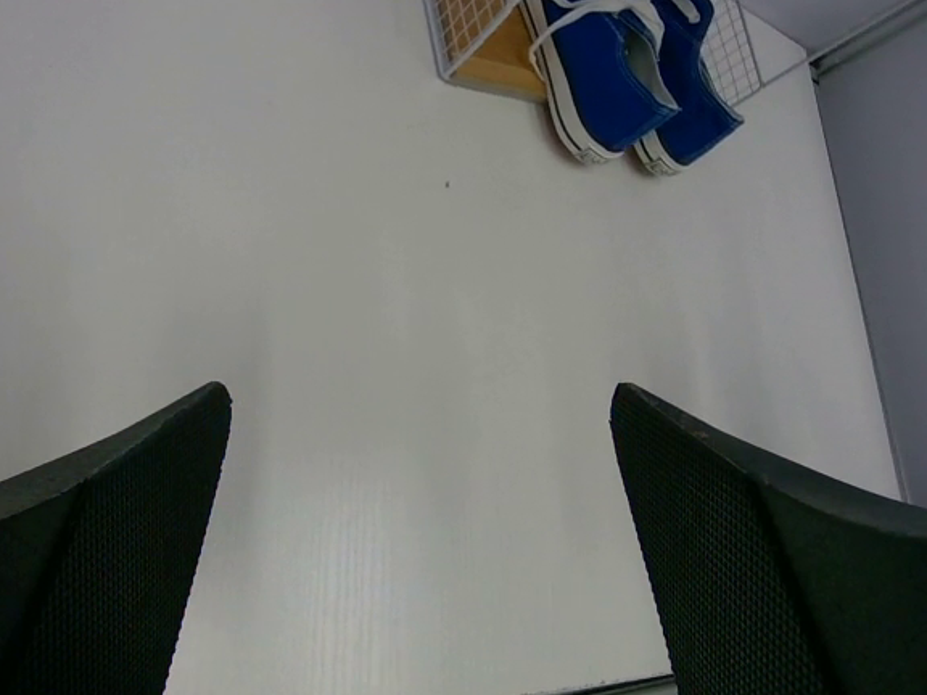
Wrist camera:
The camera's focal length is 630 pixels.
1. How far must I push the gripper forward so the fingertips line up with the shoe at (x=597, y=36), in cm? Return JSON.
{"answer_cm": 37.7}
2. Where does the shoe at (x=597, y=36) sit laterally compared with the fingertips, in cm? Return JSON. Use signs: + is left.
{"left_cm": -12.8}
